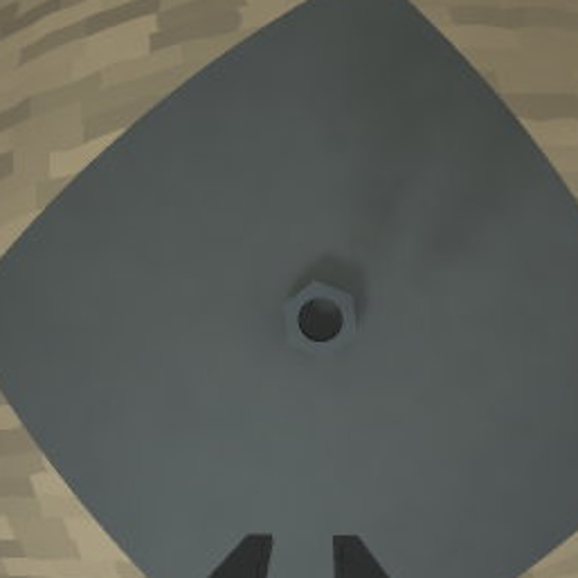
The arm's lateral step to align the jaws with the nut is 0.3 inches right.
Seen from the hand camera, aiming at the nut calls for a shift up.
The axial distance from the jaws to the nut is 4.1 inches.
